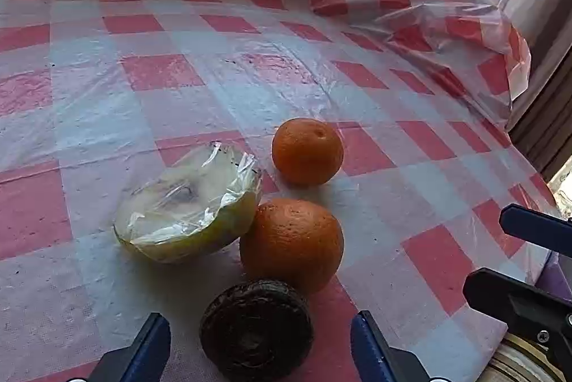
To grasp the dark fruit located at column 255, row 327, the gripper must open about 4.0 cm.
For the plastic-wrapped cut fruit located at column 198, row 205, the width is 5.5 cm.
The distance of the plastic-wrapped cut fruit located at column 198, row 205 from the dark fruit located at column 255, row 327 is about 4.8 cm.
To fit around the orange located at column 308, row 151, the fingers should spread 4.1 cm.
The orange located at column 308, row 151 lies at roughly 18.2 cm from the camera.
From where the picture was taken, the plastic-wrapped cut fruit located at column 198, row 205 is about 12.4 cm away.
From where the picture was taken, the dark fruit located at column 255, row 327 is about 11.6 cm away.
